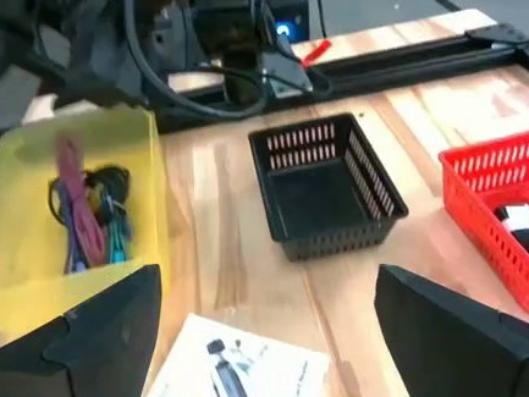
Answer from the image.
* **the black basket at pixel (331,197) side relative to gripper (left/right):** right
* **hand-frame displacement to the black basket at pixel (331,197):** 8.5 cm right / 7.0 cm down / 29.7 cm forward
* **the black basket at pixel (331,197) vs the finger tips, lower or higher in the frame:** higher
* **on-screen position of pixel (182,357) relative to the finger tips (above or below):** below
